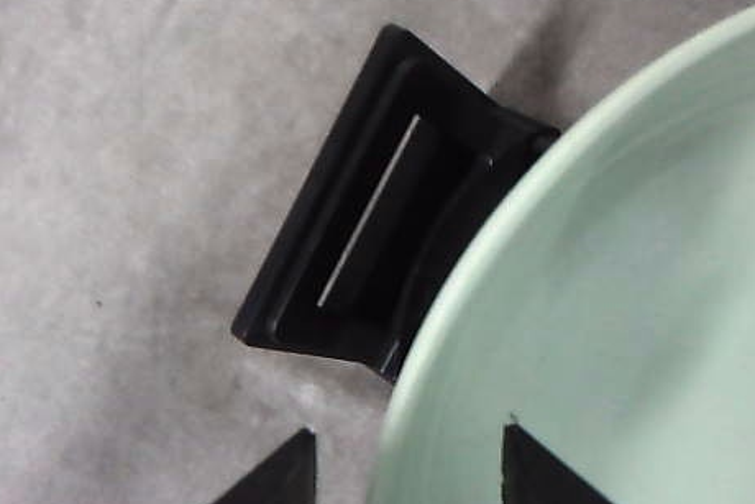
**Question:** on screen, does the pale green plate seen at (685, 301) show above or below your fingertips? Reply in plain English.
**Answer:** In the picture, the pale green plate seen at (685, 301) is above the fingertips.

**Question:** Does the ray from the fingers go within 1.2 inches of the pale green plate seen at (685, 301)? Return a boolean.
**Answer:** false

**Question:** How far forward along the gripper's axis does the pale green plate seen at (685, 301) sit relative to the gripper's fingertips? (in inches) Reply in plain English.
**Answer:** 1.7 inches forward.

